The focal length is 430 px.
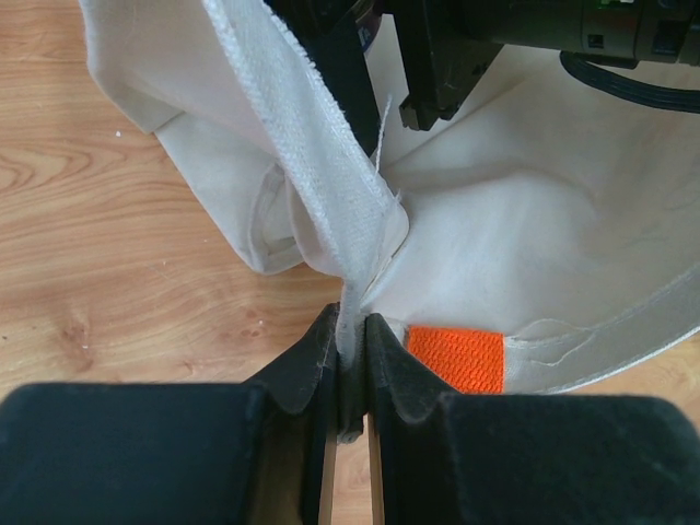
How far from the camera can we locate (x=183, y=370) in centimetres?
23.3

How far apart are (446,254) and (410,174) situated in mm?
69

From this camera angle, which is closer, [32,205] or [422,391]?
[422,391]

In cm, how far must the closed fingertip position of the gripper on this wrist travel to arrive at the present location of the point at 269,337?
11.0

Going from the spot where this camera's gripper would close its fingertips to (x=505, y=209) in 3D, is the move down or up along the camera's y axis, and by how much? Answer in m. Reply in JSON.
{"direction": "up", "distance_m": 0.047}

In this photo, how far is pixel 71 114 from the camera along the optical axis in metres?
0.236

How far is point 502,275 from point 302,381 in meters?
0.139

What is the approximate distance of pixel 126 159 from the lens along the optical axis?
0.785ft

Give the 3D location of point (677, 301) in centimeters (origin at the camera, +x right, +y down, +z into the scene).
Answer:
(11.9, 1.3, 15.6)

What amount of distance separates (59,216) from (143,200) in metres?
0.043

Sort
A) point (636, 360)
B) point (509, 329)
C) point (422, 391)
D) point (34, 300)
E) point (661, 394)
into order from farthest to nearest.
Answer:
1. point (661, 394)
2. point (34, 300)
3. point (509, 329)
4. point (636, 360)
5. point (422, 391)

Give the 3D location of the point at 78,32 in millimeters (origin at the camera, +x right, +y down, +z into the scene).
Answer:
(-160, -135, 243)

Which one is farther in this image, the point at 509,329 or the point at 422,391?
the point at 509,329

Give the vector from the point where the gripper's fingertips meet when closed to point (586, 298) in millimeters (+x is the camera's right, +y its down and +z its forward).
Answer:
(97, -5, 29)

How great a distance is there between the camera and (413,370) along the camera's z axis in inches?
3.58

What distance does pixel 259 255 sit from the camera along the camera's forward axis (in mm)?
240

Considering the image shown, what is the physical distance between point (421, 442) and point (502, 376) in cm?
12.4

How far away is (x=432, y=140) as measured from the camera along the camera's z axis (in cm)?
25.6

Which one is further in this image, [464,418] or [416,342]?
[416,342]

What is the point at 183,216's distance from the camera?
0.243 metres

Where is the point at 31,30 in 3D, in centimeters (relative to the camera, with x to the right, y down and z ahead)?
(-18.2, -13.2, 23.6)

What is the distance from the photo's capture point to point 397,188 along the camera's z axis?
9.68 inches

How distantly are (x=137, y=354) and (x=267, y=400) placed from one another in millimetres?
223

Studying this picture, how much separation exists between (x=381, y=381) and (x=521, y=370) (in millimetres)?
99

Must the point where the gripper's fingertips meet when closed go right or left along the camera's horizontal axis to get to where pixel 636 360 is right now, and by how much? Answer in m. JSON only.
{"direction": "right", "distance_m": 0.099}

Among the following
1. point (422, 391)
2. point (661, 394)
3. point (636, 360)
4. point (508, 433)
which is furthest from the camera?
point (661, 394)

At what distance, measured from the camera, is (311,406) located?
0.067m
